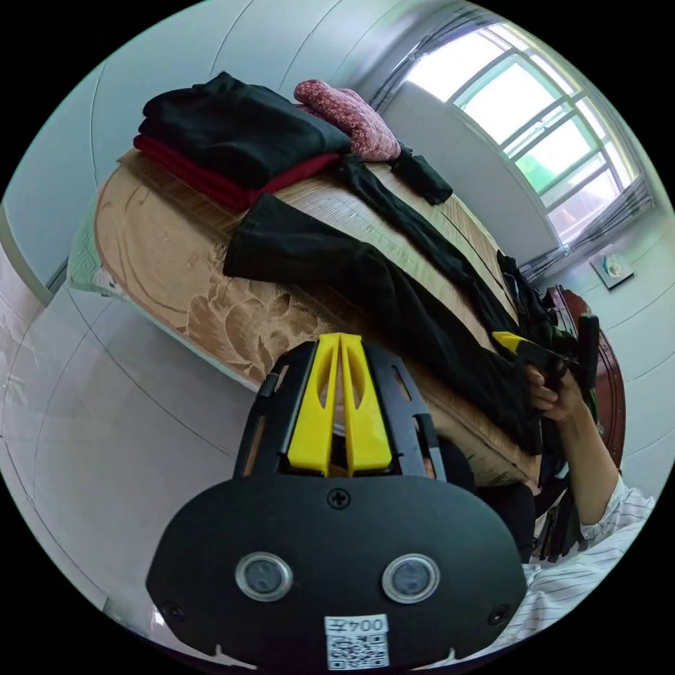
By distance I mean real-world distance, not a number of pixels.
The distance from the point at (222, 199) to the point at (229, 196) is 1.4cm.
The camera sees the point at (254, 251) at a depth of 19.4cm.
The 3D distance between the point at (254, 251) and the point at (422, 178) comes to 88.4cm.
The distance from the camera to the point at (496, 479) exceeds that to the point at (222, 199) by 27.5cm.
